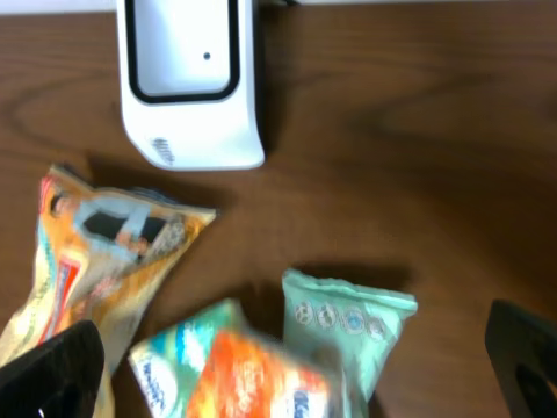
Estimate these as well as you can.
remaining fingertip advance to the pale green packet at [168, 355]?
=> 3.9 in
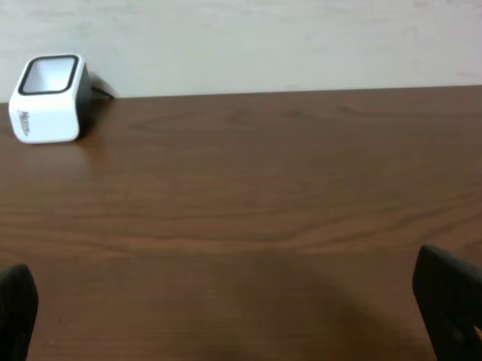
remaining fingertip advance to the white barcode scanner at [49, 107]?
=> 14.9 in
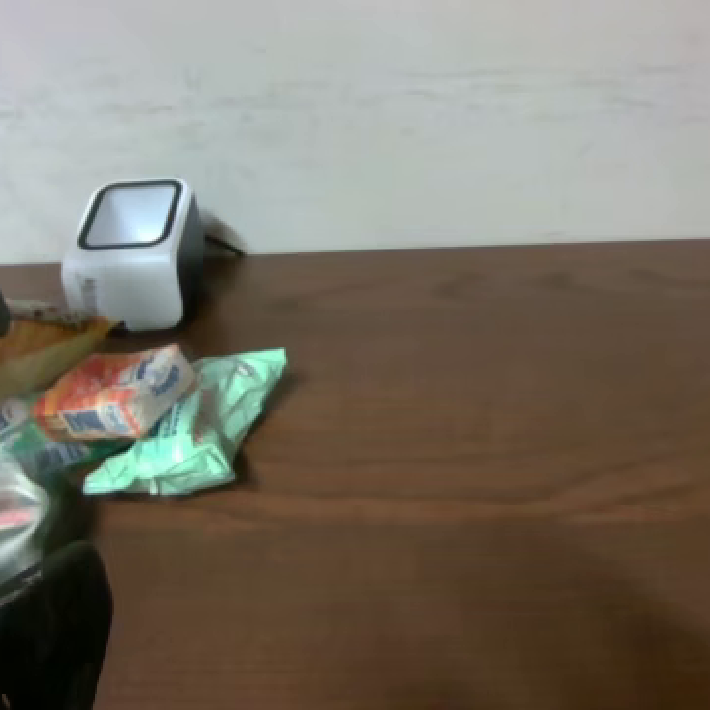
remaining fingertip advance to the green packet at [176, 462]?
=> 7.9 in
